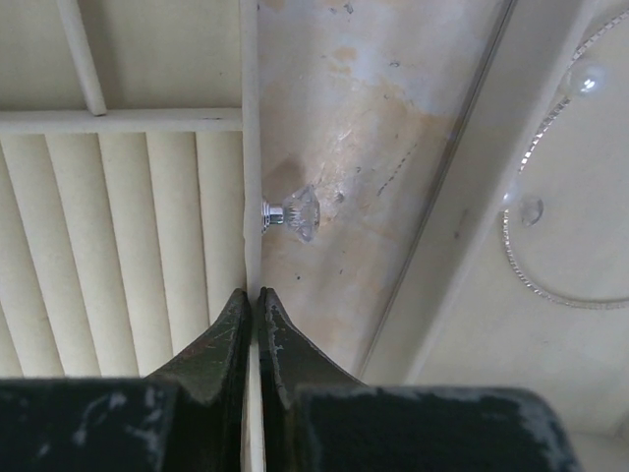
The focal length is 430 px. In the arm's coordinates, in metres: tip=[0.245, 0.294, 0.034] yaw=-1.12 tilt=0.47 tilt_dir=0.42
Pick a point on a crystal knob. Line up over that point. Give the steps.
Crystal knob: pixel (294, 213)
Going straight down, the gripper lands at: (256, 273)
Error right in the image ≈ 0.014 m
Error up in the image ≈ 0.024 m
Image right, in the arm's axes = (cos(yaw), sin(yaw)) = (cos(-1.12), sin(-1.12)) = (0.436, -0.900)
Image up, in the arm's axes = (-sin(yaw), cos(yaw)) = (0.900, 0.436)
Move = error right * image right + error up * image up = 0.014 * (0.436, -0.900) + 0.024 * (0.900, 0.436) = (0.028, -0.002) m
Target = tip + move = (0.245, 0.294) + (0.028, -0.002) = (0.273, 0.292) m
Distance to move = sqrt(0.028^2 + (-0.002)^2) = 0.028 m
Lined up already (within 0.02 m)? 0.028 >= 0.02, so no
